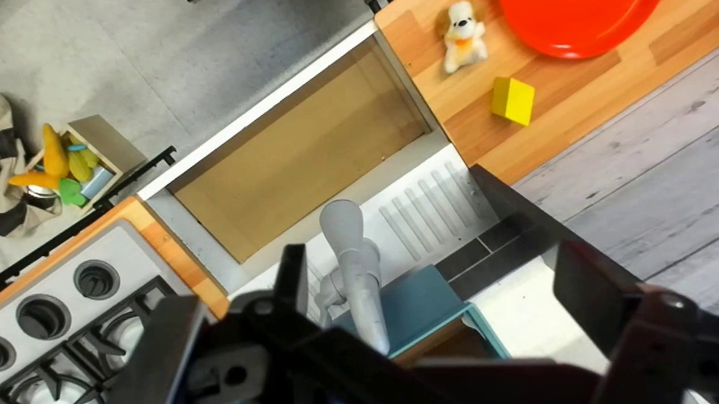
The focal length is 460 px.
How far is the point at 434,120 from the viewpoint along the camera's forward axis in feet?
1.838

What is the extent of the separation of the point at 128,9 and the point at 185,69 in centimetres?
16.0

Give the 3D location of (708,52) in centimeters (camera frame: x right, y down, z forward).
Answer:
(38.5, -16.5, 51.4)

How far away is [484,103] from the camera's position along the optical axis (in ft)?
1.677

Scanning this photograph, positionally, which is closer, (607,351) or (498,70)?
(607,351)

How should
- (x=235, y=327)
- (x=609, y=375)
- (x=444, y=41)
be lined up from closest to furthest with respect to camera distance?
(x=609, y=375) → (x=235, y=327) → (x=444, y=41)

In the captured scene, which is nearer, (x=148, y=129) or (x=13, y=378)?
(x=13, y=378)

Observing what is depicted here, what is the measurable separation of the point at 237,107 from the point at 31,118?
0.452 metres

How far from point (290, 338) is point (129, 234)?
1.563 ft

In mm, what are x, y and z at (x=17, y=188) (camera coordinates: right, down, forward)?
(-737, -28, 987)

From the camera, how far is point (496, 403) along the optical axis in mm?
86

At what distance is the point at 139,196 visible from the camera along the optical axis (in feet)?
1.712

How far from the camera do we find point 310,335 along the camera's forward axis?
9.6 centimetres

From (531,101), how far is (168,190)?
44.8 centimetres

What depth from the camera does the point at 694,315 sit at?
4.46 inches

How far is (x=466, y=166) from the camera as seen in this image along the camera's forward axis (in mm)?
536

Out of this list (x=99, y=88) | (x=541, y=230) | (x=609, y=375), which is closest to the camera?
(x=609, y=375)

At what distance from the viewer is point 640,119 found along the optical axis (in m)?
0.493

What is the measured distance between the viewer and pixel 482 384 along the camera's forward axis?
0.298 feet

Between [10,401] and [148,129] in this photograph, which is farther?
[148,129]

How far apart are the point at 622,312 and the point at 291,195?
526 mm

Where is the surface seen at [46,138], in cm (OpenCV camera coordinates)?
(-59.8, -12.2, 87.5)

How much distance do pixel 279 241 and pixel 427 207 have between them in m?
0.209
